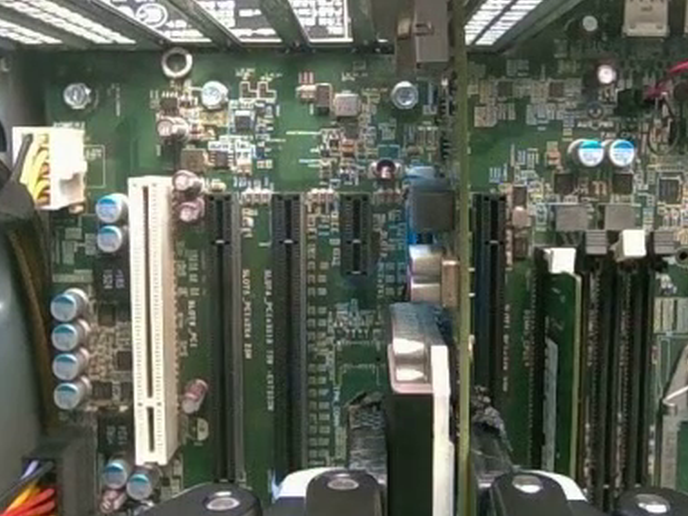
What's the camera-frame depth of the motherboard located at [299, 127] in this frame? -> 0.218 m from the camera.
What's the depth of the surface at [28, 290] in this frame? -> 0.220 m from the camera.
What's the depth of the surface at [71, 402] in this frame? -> 0.224 m from the camera.
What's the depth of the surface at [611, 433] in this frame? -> 0.225 m from the camera.
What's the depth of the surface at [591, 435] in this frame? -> 0.226 m from the camera.
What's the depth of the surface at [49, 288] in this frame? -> 0.225 m from the camera.
